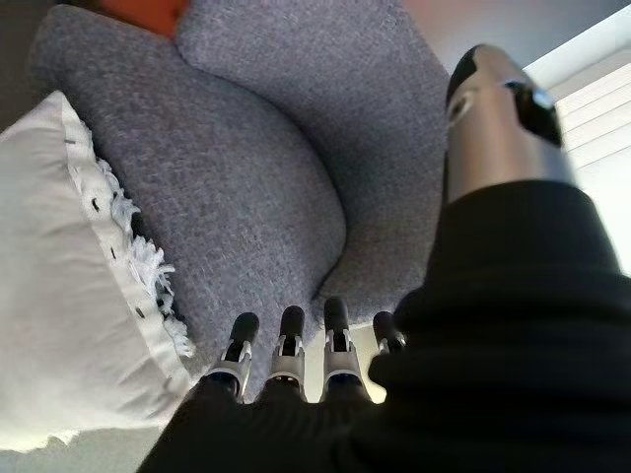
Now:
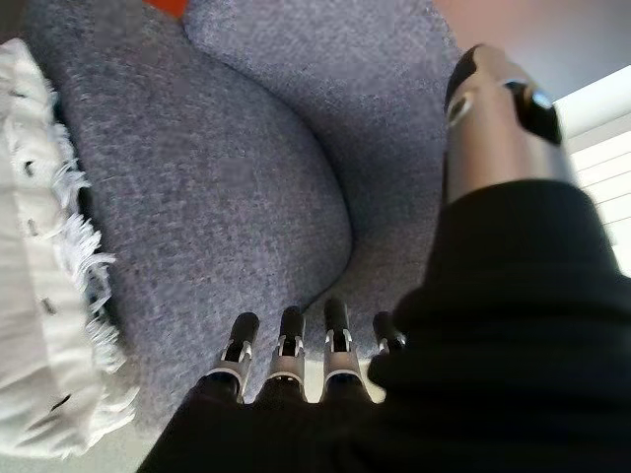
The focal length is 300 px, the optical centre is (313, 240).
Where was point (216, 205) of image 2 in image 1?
[240, 211]
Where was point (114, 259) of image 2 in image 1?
[174, 268]
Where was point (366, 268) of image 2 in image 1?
[364, 245]
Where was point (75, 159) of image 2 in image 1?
[121, 188]
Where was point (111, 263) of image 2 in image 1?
[172, 272]
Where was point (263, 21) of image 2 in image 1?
[249, 34]
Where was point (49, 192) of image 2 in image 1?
[112, 221]
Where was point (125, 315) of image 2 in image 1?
[188, 312]
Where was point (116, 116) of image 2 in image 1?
[150, 148]
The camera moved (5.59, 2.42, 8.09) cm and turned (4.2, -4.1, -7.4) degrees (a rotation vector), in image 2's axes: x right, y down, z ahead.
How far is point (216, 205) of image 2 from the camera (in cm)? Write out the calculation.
Same point in image 1: (240, 211)
Lens distortion: small
With the camera's turn undone = (240, 211) rotated by (-4.2, 4.1, 7.4) degrees = (265, 226)
Disparity in x = 265 − 216 = 49 px
Pixels from centre = 265 − 313 = -48 px
Depth = (focal length × move right − pixels from centre × move ahead) / disparity = (300 × 5.59 − (-48) × 8.09) / 49 = (1677 − (-388.32)) / 49 = 2065.32 / 49 = 42.1 cm
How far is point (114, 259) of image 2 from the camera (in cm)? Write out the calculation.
Same point in image 1: (174, 268)
Lens distortion: small
With the camera's turn undone = (174, 268) rotated by (-4.2, 4.1, 7.4) degrees = (195, 273)
Disparity in x = 195 − 114 = 81 px
Pixels from centre = 195 − 313 = -118 px
Depth = (focal length × move right − pixels from centre × move ahead) / disparity = (300 × 5.59 − (-118) × 8.09) / 81 = (1677 − (-954.62)) / 81 = 2631.62 / 81 = 32.5 cm
